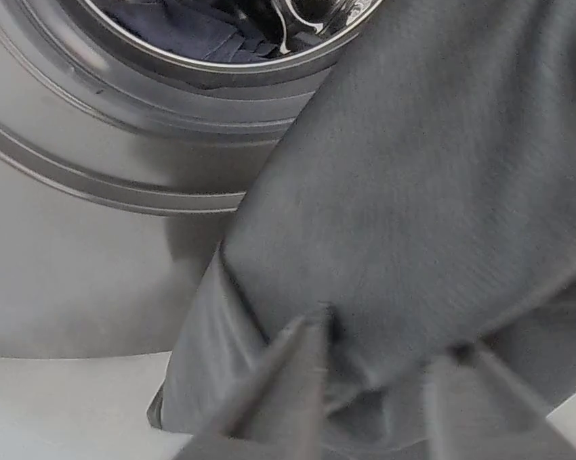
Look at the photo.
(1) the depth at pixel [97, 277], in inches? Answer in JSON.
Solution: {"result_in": 11.4}
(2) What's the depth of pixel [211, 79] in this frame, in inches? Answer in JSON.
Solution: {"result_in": 10.2}
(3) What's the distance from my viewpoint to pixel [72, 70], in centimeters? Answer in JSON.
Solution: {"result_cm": 16.8}
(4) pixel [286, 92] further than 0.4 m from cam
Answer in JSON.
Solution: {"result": false}
